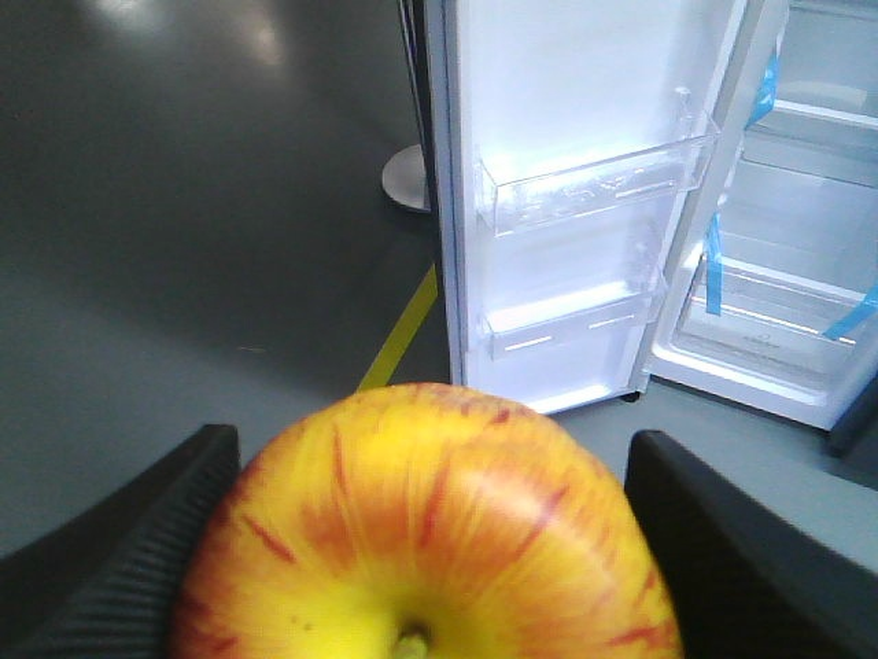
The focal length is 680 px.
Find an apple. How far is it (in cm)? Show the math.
Pixel: (421, 521)
Edges: (210, 521), (634, 521)
Apparent size = 634 - 210 = 424 px
Real size ≈ 5.8 cm
Distance from the camera = focal length * real size / apparent size = 680 * 5.8 / 424 = 9.3 cm
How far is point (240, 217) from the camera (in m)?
1.837
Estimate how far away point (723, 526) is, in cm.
8.2
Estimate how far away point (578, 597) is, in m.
0.083
